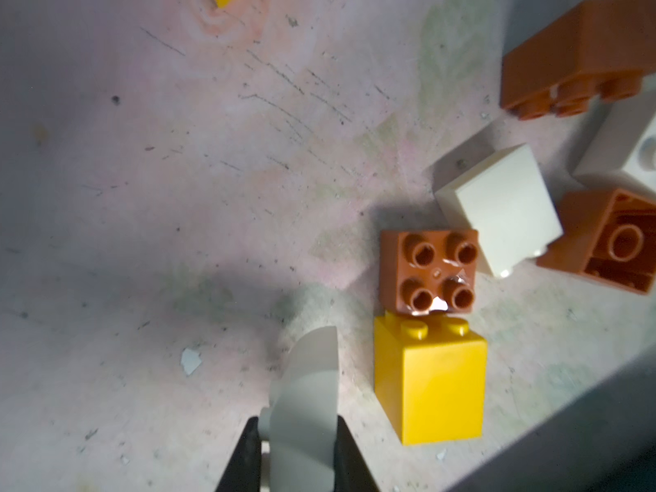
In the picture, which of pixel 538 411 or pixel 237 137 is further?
pixel 538 411

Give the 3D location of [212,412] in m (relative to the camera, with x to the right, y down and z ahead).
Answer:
(-0.056, 0.076, 0.123)

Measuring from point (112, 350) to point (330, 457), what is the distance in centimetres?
10.6

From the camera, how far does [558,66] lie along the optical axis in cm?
11.0

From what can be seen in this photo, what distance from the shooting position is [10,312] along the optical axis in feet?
0.335

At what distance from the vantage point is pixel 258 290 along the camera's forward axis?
0.121 metres

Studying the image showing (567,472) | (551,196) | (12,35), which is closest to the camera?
(12,35)

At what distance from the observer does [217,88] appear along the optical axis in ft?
0.359

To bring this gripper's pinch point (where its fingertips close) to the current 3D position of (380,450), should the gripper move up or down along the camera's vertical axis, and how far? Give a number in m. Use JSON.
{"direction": "down", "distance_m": 0.042}

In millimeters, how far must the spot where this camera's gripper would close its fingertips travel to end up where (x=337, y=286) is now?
58

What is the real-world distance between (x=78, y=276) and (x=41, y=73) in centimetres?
7.4

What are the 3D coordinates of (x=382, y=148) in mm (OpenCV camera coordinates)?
(22, -38, 124)

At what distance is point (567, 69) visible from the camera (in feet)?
0.352

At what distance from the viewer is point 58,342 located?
107mm

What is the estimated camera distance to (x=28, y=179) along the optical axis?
0.326ft

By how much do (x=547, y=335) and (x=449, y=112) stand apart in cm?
11.2

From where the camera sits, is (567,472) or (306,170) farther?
(567,472)

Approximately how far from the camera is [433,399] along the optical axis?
107mm

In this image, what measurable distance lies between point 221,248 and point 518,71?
13.6 cm

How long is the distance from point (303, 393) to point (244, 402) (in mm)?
70

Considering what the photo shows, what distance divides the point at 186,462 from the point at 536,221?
0.618 feet

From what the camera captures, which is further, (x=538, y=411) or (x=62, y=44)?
(x=538, y=411)

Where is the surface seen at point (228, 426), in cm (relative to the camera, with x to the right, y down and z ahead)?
(-4.9, 8.3, 12.5)

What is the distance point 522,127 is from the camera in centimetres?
13.4

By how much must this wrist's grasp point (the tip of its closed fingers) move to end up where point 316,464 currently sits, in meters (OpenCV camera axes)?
(0.009, 0.000, -0.014)

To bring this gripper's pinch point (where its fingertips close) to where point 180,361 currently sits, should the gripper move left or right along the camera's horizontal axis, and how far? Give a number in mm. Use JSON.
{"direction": "left", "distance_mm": 57}

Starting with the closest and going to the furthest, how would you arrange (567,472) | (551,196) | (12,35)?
(12,35)
(551,196)
(567,472)
